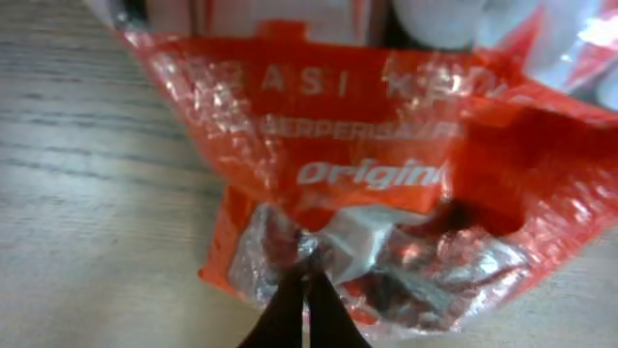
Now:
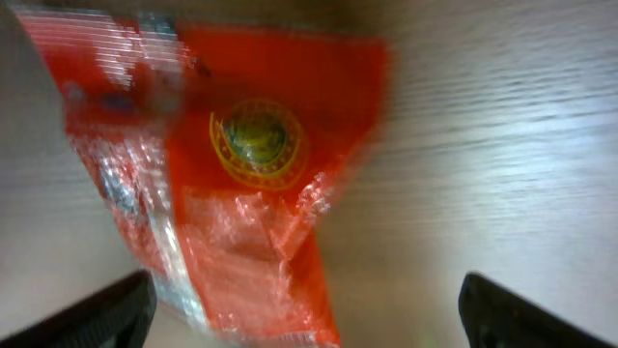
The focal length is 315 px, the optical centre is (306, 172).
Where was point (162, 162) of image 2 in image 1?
out of view
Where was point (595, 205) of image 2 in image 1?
out of view
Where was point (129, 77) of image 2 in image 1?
out of view
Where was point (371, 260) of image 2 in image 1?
out of view
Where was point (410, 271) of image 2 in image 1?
out of view
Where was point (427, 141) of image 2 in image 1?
out of view
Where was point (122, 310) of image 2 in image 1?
on the gripper
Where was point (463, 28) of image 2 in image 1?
out of view
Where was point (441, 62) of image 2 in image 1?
out of view
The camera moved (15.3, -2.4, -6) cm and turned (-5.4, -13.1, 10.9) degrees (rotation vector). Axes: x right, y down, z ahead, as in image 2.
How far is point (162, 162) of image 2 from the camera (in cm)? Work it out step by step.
Same point in image 1: out of view, so can't triangulate
Estimated depth ≈ 9.9 cm
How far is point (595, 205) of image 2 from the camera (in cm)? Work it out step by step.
Same point in image 1: out of view, so can't triangulate
Estimated depth ≈ 12.3 cm
